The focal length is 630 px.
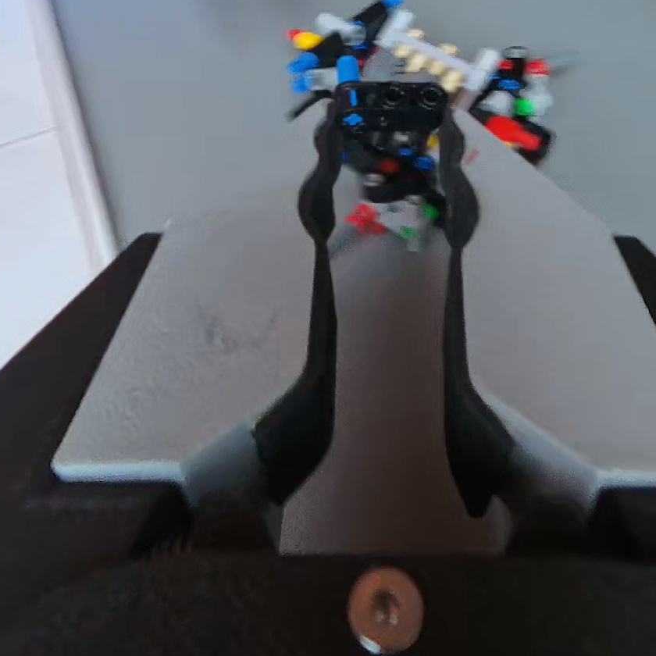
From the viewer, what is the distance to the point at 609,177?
21.3cm

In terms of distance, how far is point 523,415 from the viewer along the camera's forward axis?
0.07 m

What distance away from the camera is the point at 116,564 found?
0.215ft

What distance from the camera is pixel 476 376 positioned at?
75 mm

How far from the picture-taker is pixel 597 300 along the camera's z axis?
82 millimetres

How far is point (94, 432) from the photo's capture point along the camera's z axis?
2.95 inches

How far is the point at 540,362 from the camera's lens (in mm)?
76

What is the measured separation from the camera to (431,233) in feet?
0.70

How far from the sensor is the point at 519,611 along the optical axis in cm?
5.6
